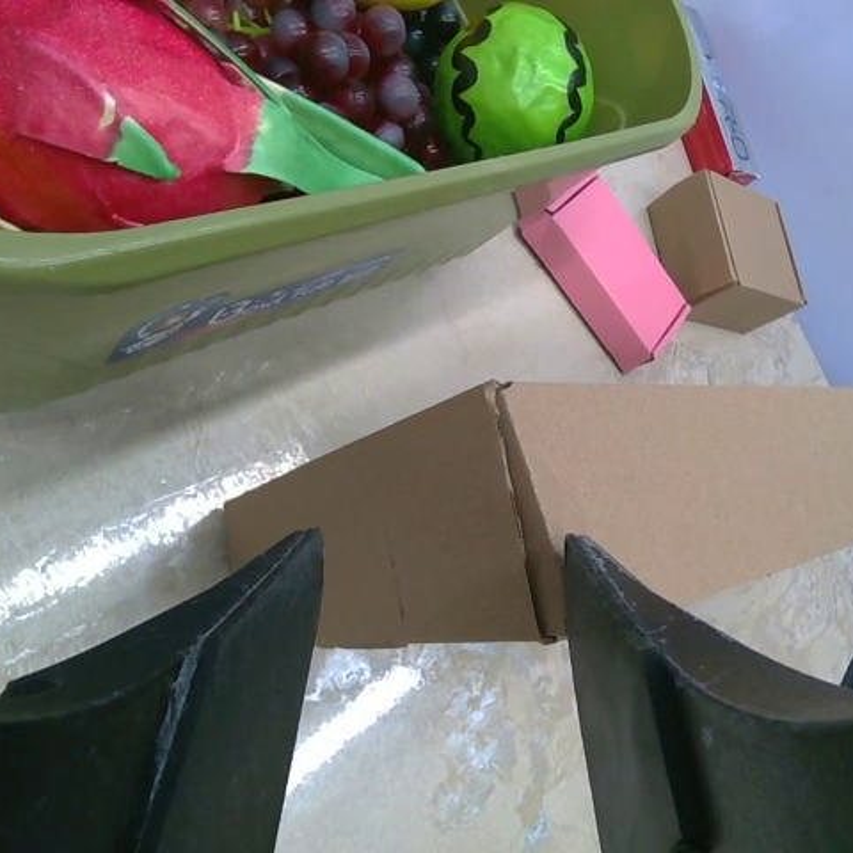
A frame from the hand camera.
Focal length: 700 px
In the photo, the reddish-pink fruit is found to the left of the gripper.
In the photo, the small cardboard box at [587, 240] is found to the right of the gripper.
The forward distance from the fingertips along the tool axis to the reddish-pink fruit is 12.2 centimetres.
